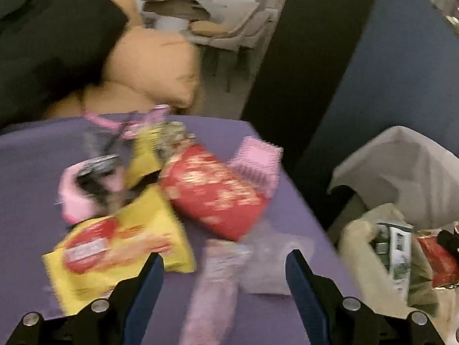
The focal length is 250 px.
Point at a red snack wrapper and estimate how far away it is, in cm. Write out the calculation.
Pixel: (200, 185)
Endpoints: (169, 161), (252, 227)
Size in the image = √((252 − 169)² + (227 − 161)²) = 106 px
Real size ≈ 8.5 cm
Distance = focal length × real size ÷ size in the image = 250 × 8.5 ÷ 106 = 20.0 cm
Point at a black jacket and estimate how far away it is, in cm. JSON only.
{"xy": [44, 54], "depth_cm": 30.1}
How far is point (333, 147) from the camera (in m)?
0.440
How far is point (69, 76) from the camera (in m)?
0.369
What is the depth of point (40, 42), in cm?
32.6
